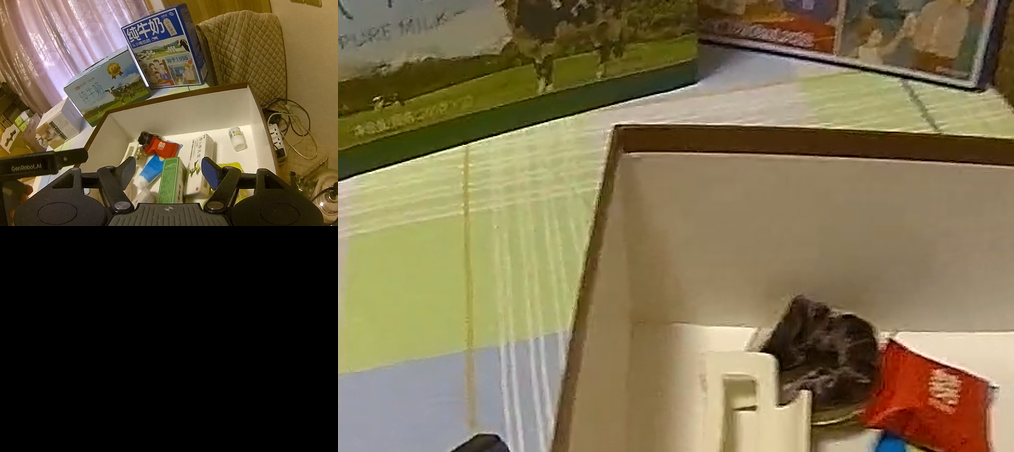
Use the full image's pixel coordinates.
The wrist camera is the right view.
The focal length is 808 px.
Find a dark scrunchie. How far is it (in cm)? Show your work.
Position in the image: (823, 353)
Edge pixels: (766, 340), (875, 379)
Apparent span = sqrt((875 - 766)^2 + (379 - 340)^2) = 116 px
Real span ≈ 4.9 cm
Distance = focal length * real span / apparent span = 808 * 4.9 / 116 = 34.1 cm
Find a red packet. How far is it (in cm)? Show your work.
Position in the image: (930, 400)
Edge pixels: (919, 447), (954, 368)
Apparent span = sqrt((954 - 919)^2 + (447 - 368)^2) = 86 px
Real span ≈ 3.7 cm
Distance = focal length * real span / apparent span = 808 * 3.7 / 86 = 34.8 cm
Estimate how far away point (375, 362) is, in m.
0.350
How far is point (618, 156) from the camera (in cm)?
30.5
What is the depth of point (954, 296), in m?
0.371
